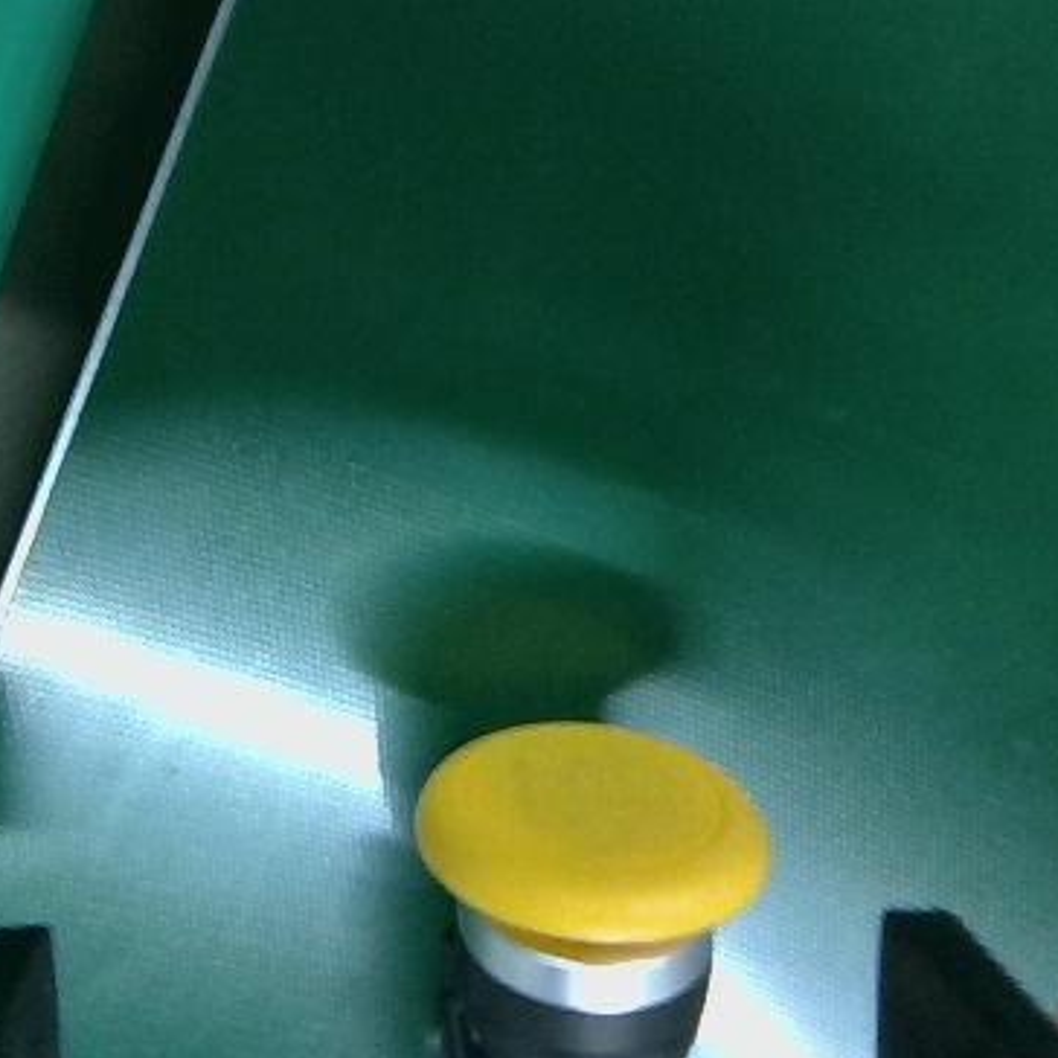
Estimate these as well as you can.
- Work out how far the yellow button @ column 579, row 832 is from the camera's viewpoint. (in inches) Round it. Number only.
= 6
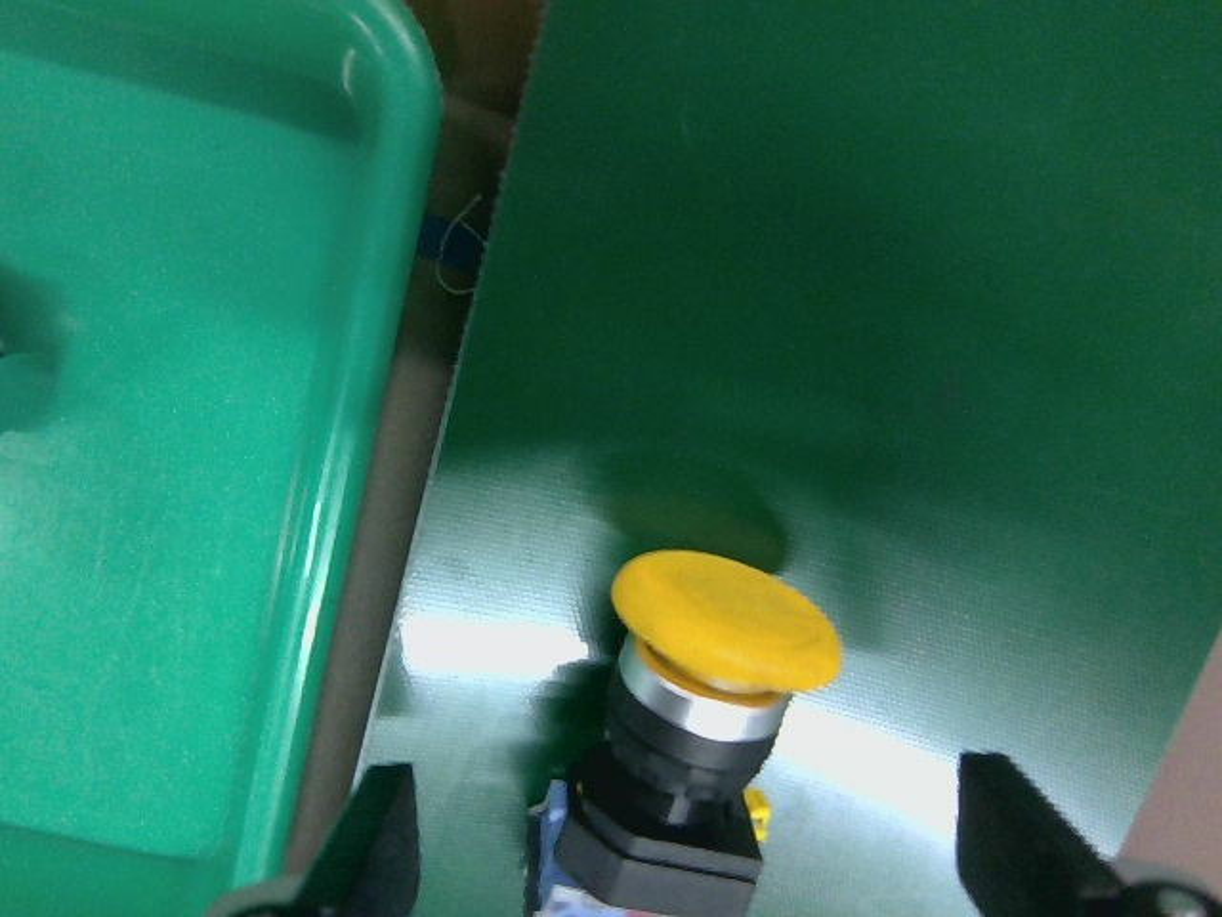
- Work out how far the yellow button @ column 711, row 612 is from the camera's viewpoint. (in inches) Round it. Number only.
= 6
